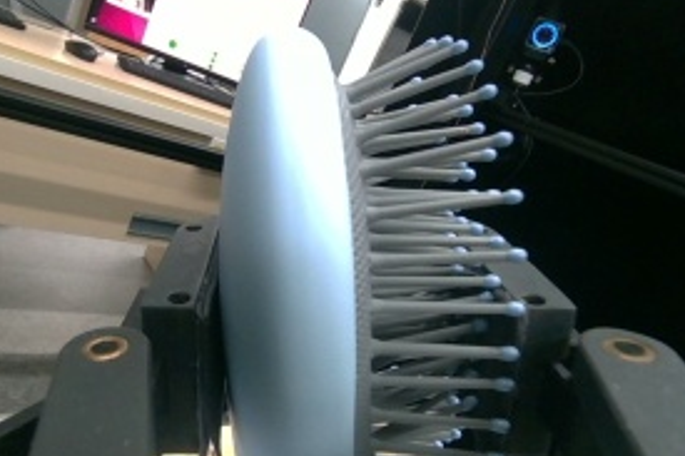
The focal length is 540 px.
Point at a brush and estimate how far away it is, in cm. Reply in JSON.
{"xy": [384, 417], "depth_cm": 8.2}
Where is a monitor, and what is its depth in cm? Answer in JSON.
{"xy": [188, 3], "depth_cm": 157.7}
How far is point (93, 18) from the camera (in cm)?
149.3
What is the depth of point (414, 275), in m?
0.093
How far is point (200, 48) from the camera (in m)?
1.656
